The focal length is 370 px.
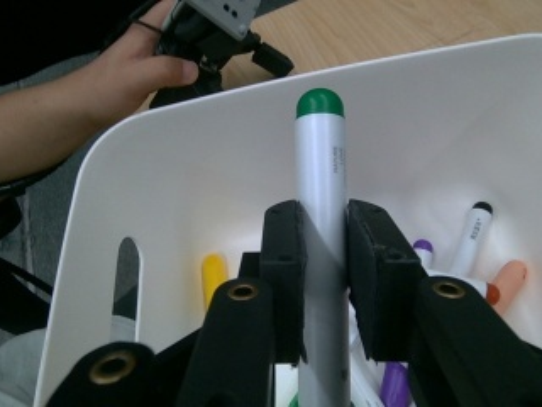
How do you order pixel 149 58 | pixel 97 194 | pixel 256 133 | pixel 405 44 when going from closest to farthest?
1. pixel 97 194
2. pixel 256 133
3. pixel 149 58
4. pixel 405 44

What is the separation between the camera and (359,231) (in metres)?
0.09

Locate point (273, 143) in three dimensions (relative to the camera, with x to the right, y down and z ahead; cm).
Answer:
(0.2, -3.7, 22.8)

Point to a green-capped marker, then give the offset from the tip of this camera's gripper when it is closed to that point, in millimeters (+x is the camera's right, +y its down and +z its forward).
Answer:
[320,211], offset (-1, -4, -13)

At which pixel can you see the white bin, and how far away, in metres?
(187, 170), 0.233 metres

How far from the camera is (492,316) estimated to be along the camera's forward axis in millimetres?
60

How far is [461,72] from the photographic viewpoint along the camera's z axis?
19.0 cm

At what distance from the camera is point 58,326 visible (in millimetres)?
157

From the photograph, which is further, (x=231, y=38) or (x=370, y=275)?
(x=231, y=38)

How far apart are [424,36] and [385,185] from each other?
211mm

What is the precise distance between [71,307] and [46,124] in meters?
0.20

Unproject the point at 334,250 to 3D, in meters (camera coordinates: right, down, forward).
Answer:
(0.017, 0.012, 0.096)

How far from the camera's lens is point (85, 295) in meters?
0.17

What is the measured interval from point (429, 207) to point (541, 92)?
0.12 meters

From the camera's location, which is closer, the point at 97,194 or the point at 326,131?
the point at 326,131

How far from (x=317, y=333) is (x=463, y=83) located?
6.71 inches

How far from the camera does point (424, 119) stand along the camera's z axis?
0.22 metres

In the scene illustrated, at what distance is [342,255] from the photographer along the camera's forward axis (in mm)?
98

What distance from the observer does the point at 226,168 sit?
0.796 feet
